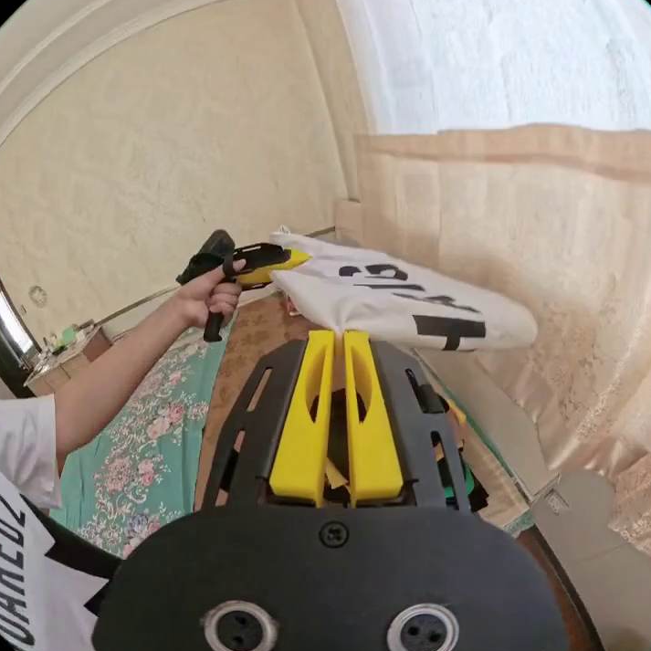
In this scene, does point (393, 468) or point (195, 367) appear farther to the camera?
point (195, 367)

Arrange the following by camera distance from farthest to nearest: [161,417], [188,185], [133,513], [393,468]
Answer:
[188,185] → [161,417] → [133,513] → [393,468]

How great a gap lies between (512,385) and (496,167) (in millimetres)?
556

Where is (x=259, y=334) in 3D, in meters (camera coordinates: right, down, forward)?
(-0.360, 0.048, 1.369)

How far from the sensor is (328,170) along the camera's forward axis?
1582mm

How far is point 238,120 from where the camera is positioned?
1250 mm

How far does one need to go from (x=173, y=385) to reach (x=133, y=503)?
0.626 meters

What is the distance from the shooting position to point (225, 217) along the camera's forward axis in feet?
5.018

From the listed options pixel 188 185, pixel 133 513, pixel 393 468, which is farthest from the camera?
pixel 188 185

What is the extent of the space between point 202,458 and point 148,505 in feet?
0.934

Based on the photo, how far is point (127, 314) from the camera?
4.871ft

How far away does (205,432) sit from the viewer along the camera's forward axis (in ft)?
2.976

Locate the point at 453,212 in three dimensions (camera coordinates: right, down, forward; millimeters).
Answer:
(366, -329, 643)

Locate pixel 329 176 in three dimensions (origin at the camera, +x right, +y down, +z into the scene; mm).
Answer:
(21, -1029, 1605)

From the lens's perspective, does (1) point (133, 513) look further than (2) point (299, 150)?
No

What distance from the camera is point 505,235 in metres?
0.495

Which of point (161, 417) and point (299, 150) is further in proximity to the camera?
point (299, 150)

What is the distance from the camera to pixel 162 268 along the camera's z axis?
5.014 ft

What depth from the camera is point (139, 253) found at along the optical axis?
142.0 centimetres

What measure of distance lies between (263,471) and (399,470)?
0.037 m

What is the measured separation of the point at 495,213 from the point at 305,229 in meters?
1.411

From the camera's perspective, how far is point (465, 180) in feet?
1.830

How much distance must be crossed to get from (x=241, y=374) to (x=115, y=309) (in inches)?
48.11
